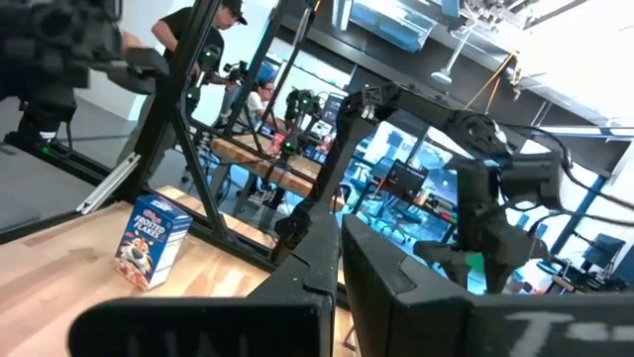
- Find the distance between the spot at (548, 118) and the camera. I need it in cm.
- approx. 405.5 centimetres
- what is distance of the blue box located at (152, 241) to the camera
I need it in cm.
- approx. 46.2 centimetres
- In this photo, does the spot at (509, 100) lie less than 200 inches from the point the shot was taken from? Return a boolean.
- true
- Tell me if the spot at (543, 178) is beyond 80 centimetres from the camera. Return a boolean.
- false
